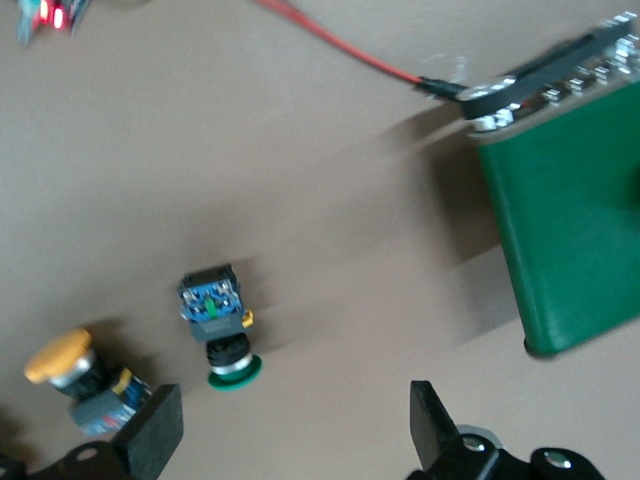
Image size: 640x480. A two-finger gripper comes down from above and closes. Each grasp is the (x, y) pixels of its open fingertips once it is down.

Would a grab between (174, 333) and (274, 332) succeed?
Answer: Yes

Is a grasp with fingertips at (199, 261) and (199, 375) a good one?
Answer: Yes

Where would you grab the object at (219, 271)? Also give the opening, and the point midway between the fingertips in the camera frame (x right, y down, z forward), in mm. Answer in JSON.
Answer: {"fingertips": [[184, 331], [267, 309]], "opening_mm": 59, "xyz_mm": [-68, 53, 269]}

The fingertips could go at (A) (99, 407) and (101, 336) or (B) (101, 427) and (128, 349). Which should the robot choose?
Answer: B

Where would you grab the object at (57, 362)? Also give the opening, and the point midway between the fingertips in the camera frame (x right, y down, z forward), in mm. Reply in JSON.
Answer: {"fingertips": [[42, 332], [149, 403]], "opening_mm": 86, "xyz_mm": [-154, 86, 264]}

